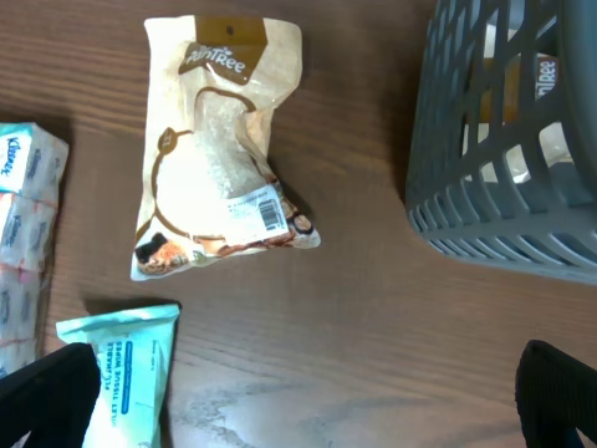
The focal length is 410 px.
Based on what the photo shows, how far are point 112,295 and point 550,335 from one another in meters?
0.377

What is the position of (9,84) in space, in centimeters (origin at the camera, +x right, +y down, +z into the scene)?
(-25.7, -12.5, 35.0)

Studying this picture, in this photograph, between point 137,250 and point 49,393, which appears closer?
point 49,393

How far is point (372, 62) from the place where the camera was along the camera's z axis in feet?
1.235

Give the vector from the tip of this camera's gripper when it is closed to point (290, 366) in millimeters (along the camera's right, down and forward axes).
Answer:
(-4, 85, 241)

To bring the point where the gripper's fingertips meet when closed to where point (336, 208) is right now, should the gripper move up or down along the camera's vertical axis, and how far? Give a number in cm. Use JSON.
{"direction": "up", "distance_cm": 4.7}

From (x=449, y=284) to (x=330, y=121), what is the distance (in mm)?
178

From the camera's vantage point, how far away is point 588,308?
360 millimetres

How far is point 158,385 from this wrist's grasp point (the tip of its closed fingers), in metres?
0.249

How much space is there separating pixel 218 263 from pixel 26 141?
16.9cm

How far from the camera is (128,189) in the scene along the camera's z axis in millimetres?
345

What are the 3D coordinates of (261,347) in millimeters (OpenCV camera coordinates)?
(-31, 103, 336)

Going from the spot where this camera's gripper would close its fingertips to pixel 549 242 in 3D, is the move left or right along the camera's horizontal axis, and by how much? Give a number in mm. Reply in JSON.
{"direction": "right", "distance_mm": 95}

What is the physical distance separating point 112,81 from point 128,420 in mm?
281

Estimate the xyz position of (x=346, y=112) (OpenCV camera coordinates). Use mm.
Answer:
(43, -101, 368)

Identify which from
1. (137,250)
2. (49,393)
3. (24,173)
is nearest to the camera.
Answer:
(49,393)

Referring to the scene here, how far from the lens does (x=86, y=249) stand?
33.6 centimetres

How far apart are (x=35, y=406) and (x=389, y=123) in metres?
0.348

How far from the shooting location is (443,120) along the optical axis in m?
0.246

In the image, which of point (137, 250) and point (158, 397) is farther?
point (137, 250)

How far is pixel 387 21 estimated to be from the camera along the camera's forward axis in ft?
1.257

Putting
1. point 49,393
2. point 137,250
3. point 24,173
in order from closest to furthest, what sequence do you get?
point 49,393
point 24,173
point 137,250

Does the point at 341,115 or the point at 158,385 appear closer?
the point at 158,385

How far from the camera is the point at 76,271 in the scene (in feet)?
1.092

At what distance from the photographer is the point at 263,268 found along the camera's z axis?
344 mm

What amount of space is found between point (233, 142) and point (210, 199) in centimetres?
5.2

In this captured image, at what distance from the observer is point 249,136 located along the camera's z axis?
1.126 ft
